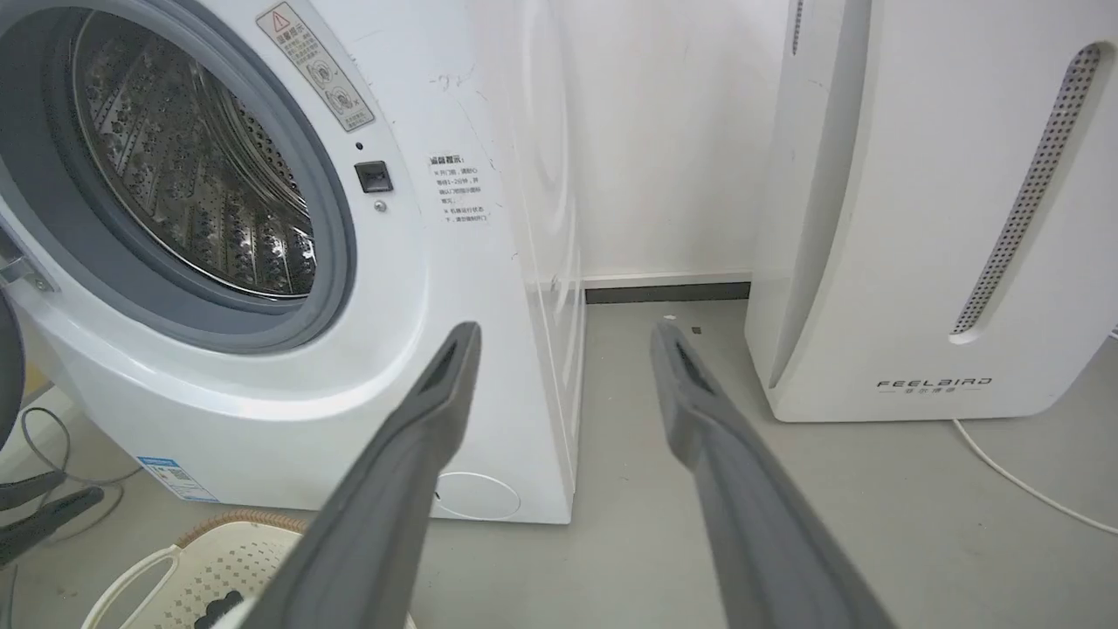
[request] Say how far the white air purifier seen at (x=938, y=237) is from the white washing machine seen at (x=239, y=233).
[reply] around 83 cm
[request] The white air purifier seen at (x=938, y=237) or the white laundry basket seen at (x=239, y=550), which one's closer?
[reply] the white air purifier
